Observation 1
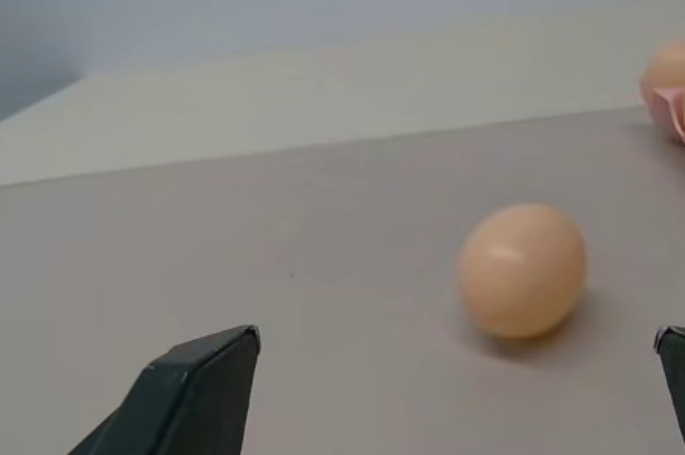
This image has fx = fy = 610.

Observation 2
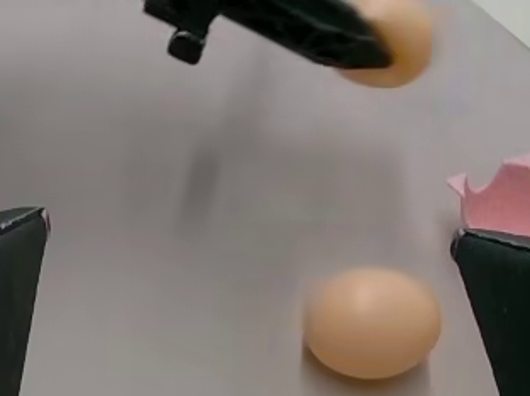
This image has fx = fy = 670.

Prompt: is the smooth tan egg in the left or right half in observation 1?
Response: Right.

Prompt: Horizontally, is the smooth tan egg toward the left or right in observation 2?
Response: Right.

